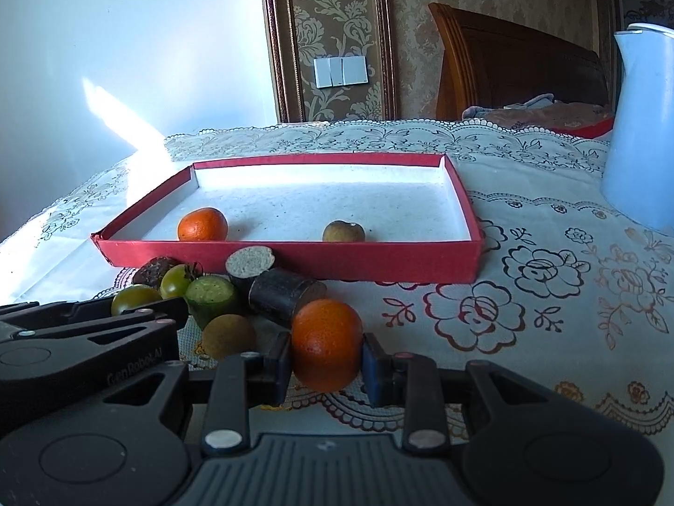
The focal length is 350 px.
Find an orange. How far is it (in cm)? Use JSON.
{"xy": [326, 329], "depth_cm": 12.9}
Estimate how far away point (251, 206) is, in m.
0.364
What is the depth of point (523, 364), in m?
0.162
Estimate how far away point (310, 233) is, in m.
0.300
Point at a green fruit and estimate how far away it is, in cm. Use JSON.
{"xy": [138, 295], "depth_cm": 17.2}
